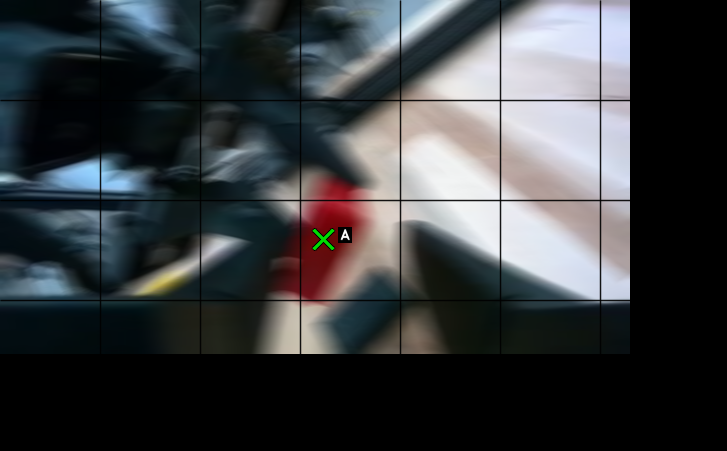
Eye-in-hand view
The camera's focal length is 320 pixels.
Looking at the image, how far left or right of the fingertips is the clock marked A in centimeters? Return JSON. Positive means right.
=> {"right_cm": -0.8}
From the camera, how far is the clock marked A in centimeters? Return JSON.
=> {"estimate_cm": 10.3}
